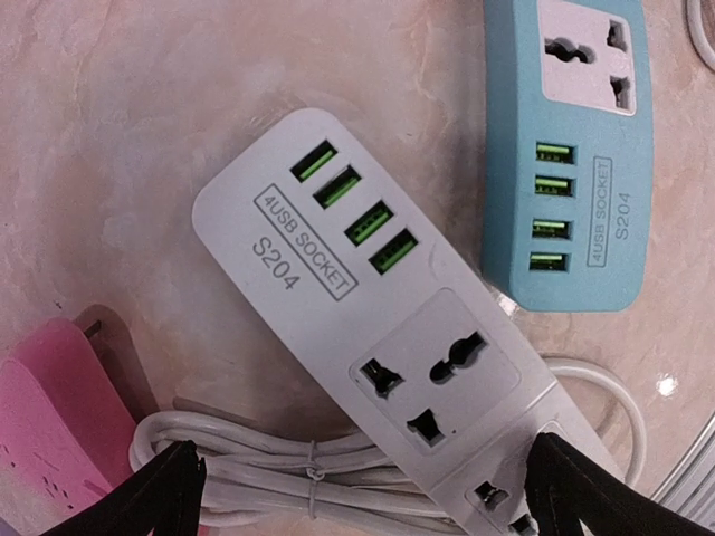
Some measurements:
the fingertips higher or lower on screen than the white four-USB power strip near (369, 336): lower
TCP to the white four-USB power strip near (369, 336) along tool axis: 0.7 inches
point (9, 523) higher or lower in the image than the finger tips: lower
